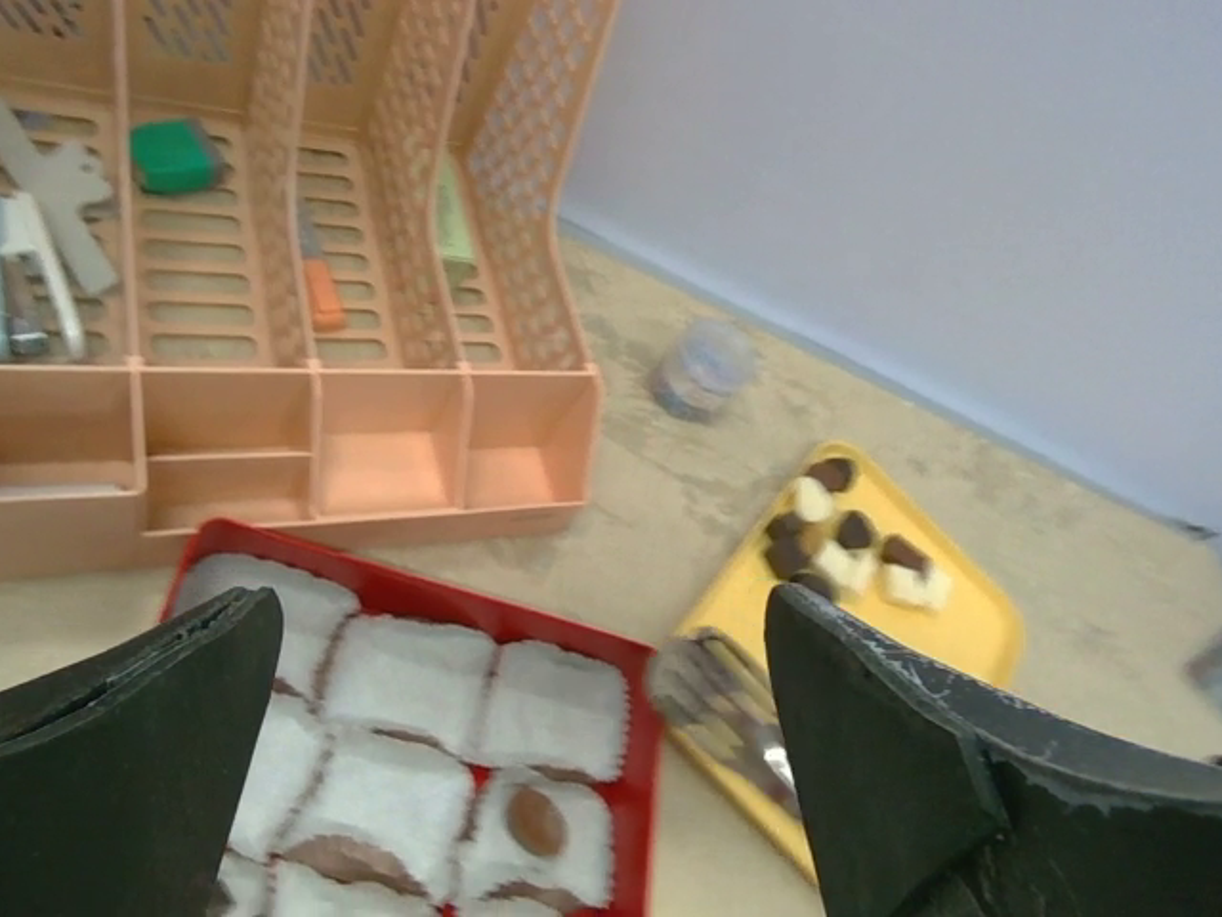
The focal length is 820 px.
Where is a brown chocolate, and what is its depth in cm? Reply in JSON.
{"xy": [535, 822], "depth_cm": 41.4}
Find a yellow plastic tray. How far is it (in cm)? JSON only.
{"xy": [969, 635], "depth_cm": 62.9}
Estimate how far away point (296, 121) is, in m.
0.421
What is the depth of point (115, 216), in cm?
48.8
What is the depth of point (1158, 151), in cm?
55.8
